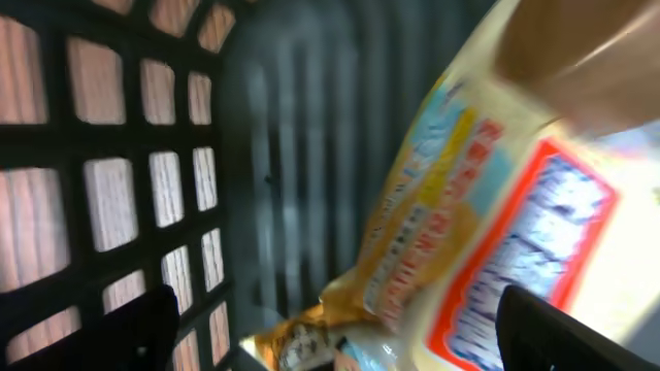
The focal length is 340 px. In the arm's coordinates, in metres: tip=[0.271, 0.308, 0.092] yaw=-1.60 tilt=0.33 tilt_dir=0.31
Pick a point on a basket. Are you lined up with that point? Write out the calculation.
Basket: at (289, 164)
Going straight down, the gripper lands at: (345, 235)
Gap right in the image: about -0.028 m
Gap up in the image: about 0.034 m
Image right, in the arm's axes = (cos(yaw), sin(yaw)) = (cos(-1.60), sin(-1.60)) = (-0.029, -1.000)
Image up, in the arm's axes = (-sin(yaw), cos(yaw)) = (1.000, -0.029)
Move = gap right * image right + gap up * image up = -0.028 * (-0.029, -1.000) + 0.034 * (1.000, -0.029) = (0.035, 0.027) m
Goal = tip + move = (0.271, 0.308) + (0.035, 0.027) = (0.306, 0.335) m
Length of the move = sqrt(0.035^2 + 0.027^2) = 0.044 m
Lined up (within 0.02 m)? 0.044 >= 0.02, so no
